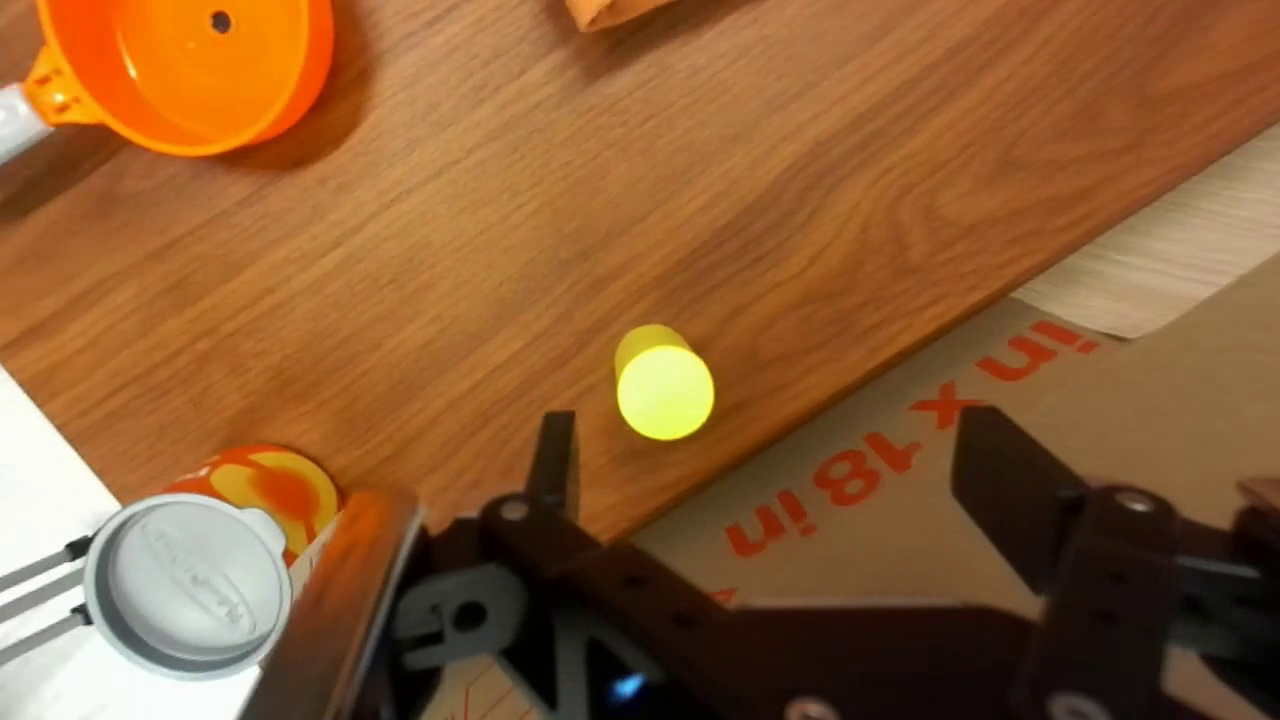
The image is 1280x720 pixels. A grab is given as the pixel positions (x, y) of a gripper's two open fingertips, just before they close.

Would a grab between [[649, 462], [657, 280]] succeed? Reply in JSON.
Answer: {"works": true}

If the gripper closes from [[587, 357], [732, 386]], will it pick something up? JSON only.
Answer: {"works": true}

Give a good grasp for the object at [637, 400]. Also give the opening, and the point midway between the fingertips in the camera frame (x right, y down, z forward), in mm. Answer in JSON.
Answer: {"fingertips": [[588, 393], [731, 353]], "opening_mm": 51, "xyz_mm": [6, 4, 250]}

